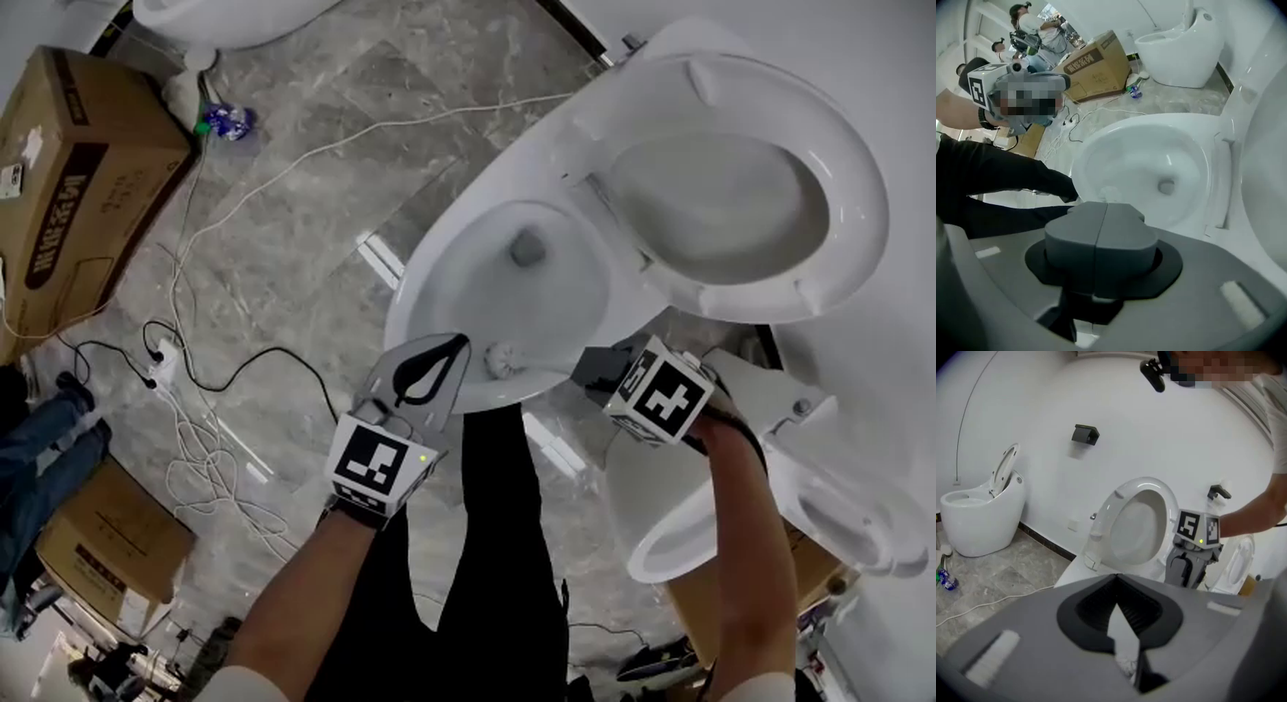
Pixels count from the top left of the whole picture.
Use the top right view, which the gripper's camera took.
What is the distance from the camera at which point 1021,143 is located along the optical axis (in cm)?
112.7

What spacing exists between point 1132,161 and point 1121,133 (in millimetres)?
133

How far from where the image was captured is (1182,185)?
36.5cm

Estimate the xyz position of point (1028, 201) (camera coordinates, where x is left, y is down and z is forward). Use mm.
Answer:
(1071, 354, 1087)

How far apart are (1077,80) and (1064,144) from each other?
27.33 inches

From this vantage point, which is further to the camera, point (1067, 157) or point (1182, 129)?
point (1067, 157)

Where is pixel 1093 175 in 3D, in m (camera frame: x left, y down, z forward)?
(0.071, -0.001, 0.397)

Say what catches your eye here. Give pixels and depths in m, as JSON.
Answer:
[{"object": "bowl", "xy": [1146, 161], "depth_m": 0.408}]

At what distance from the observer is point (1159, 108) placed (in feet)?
2.26

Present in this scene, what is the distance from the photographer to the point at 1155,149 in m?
0.35

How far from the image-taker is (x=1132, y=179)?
45.5cm

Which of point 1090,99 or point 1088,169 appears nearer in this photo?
point 1088,169

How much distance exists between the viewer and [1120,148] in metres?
0.38

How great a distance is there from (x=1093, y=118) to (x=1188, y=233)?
3.621ft

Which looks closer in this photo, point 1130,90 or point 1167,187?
point 1167,187

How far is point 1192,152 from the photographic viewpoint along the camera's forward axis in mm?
249

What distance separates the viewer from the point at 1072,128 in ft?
3.49

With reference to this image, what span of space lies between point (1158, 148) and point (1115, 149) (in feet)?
0.52
